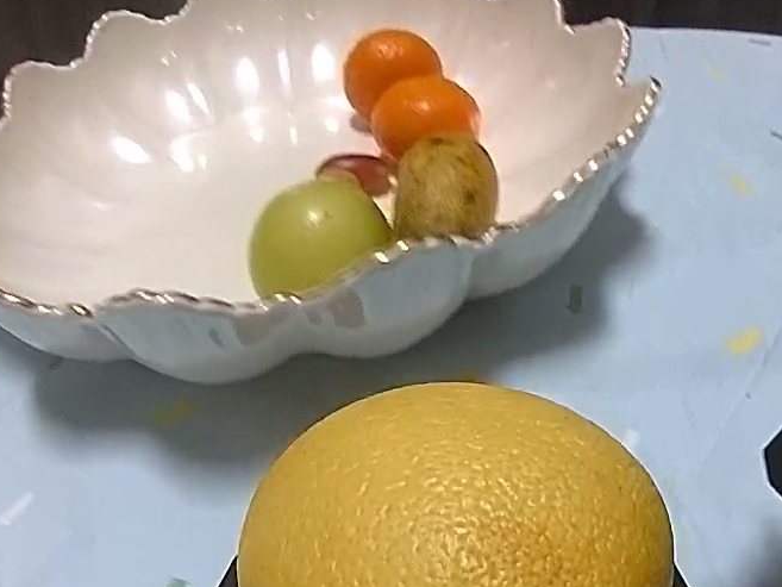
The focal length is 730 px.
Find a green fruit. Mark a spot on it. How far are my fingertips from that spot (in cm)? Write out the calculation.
Where the fingertips would meet: pixel (449, 575), depth ≈ 13.1 cm
Green fruit: pixel (324, 225), depth ≈ 21.6 cm
Ahead = object depth - fingertip depth = 21.6 - 13.1 = 8.5 cm
Right of the fingertips ≈ -3.8 cm
Down from the fingertips ≈ -8.3 cm
Distance = √(ahead² + right² + down²) = √(8.5² + (-3.8)² + (-8.3)²) = 12.5 cm
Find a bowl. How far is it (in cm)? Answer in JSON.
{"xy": [92, 219], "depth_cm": 28.6}
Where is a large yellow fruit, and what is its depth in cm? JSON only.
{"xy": [456, 563], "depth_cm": 7.5}
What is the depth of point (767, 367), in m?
0.231
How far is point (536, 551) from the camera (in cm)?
7.6
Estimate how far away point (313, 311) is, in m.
0.178
